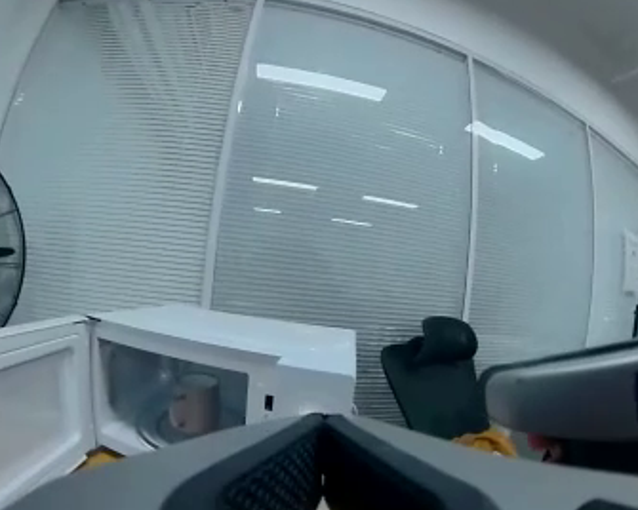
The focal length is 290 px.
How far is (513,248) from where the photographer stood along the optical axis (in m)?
1.26

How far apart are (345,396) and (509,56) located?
6.913 feet

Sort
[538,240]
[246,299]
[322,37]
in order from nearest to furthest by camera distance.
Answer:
[246,299], [322,37], [538,240]

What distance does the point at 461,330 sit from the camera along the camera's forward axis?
3.342 ft

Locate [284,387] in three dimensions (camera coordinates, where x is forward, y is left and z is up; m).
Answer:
(0.318, 0.041, -0.157)

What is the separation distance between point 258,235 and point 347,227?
1.115 feet

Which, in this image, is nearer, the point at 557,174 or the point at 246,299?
the point at 246,299

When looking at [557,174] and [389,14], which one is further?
[557,174]

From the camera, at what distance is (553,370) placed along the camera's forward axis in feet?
0.28

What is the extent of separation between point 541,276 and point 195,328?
5.367 ft

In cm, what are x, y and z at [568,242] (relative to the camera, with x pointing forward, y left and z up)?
(137.6, -145.3, 9.7)

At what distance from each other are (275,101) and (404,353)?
3.592ft

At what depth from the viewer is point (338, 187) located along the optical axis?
1107mm

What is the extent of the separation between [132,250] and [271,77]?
87.5cm

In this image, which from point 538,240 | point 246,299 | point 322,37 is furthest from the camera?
point 538,240

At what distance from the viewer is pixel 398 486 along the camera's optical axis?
0.06 m

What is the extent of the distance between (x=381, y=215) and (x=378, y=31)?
945 millimetres

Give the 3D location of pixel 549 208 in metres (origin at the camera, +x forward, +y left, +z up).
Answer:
(1.353, -1.278, 0.281)

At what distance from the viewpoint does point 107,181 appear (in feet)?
3.07

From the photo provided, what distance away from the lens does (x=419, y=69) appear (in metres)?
1.24

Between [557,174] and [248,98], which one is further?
[557,174]

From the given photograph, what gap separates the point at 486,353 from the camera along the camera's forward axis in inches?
47.25

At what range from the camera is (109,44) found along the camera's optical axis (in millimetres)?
954
